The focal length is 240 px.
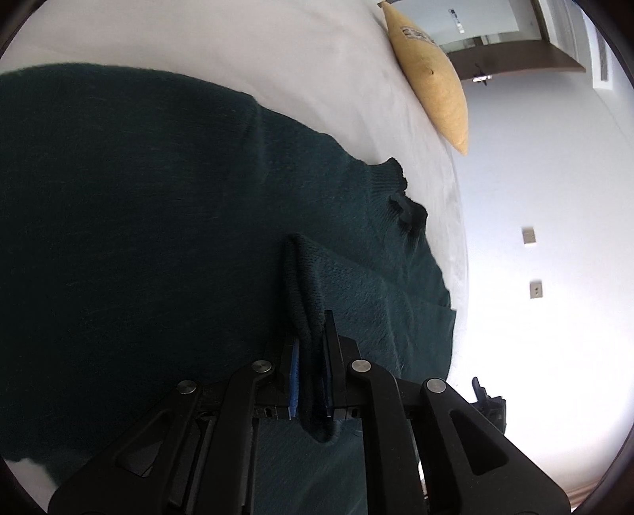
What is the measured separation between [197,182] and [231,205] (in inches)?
0.98

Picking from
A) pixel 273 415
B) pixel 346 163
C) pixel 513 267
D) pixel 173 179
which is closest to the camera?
pixel 273 415

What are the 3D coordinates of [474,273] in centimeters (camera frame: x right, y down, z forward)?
(120.2, 12.3, 146.1)

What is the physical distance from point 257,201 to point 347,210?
87mm

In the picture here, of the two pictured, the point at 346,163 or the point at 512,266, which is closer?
the point at 346,163

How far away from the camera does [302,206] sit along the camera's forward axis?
6.71 inches

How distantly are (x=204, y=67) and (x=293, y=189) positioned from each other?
0.13 meters

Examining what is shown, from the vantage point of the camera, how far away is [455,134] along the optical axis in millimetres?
677

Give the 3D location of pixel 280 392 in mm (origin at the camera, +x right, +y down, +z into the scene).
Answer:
(-9, 47, 74)

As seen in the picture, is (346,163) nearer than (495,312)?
Yes

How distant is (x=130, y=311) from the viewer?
0.10m

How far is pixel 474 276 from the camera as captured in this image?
4.792 feet

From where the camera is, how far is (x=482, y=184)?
150.2 centimetres

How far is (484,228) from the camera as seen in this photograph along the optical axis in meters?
1.46

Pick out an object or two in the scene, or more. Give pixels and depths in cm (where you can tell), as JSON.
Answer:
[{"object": "yellow cushion", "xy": [432, 75]}, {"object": "white bed", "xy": [277, 48], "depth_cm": 20.3}, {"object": "dark green knit sweater", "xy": [139, 222], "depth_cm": 10.5}]

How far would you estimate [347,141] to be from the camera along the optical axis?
27.9 centimetres

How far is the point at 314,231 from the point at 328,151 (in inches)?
2.79

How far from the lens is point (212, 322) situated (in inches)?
5.03
